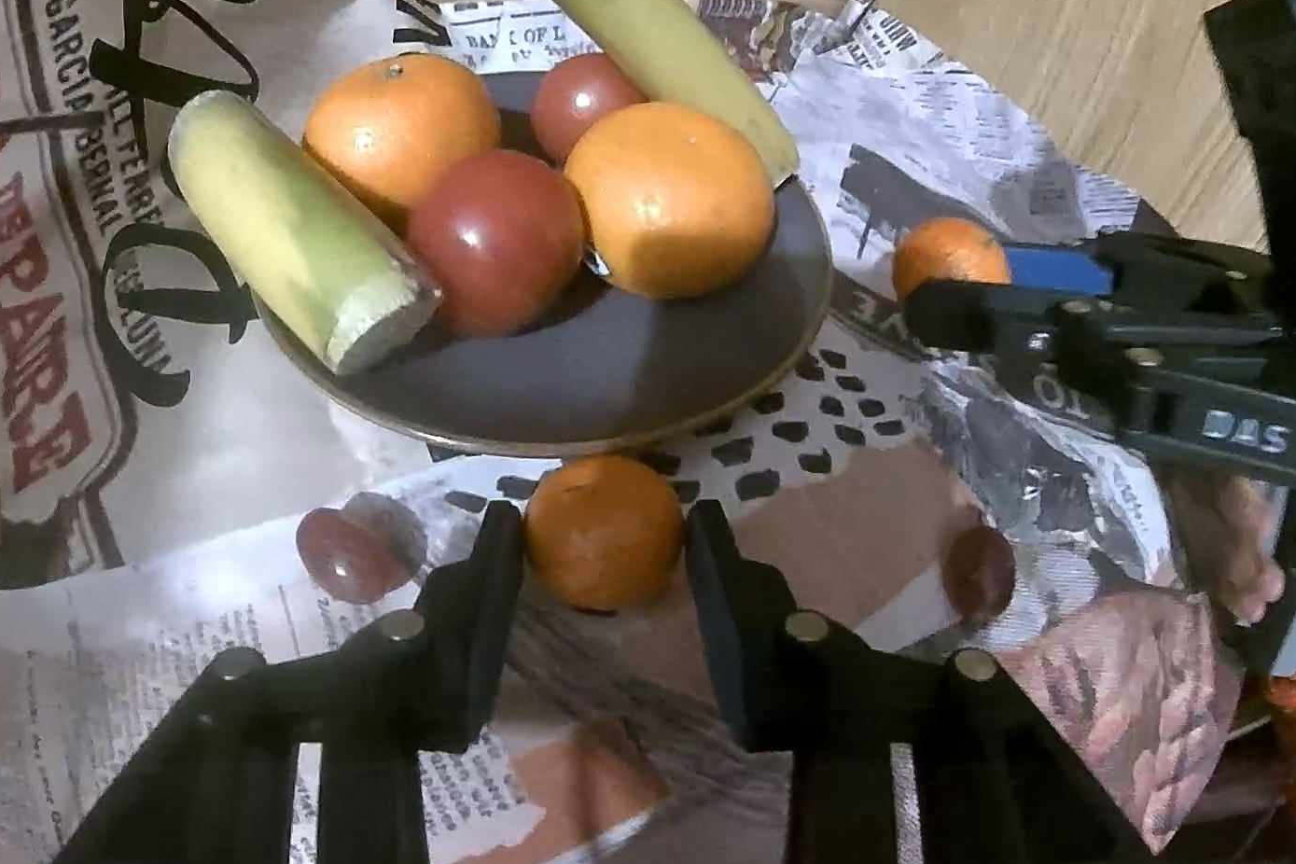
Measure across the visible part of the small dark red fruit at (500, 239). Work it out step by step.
Physical span ≈ 4.5 cm
Opposite edges: (464, 158), (537, 318)
Apparent span = √((537 − 464)² + (318 − 158)²) = 176 px
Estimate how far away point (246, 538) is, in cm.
12.1
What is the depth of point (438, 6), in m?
0.270
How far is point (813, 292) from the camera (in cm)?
16.7
